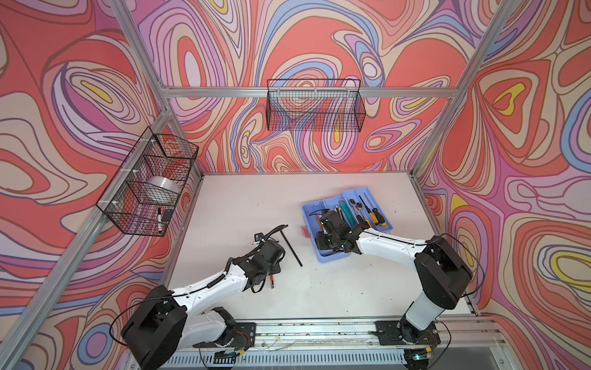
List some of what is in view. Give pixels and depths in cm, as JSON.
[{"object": "black yellow ratchet wrench", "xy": [359, 205], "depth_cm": 94.9}, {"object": "aluminium front rail", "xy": [268, 334], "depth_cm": 76.1}]
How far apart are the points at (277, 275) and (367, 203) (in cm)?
48.2
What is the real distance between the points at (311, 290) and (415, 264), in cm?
47.1
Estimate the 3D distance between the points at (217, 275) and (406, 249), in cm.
44.6
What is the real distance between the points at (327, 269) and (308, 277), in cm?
8.4
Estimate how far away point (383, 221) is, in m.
0.889
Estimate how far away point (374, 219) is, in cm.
89.7
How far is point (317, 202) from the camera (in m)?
1.027
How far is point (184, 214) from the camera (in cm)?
111.5
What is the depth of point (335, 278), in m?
0.879
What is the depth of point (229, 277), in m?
0.549
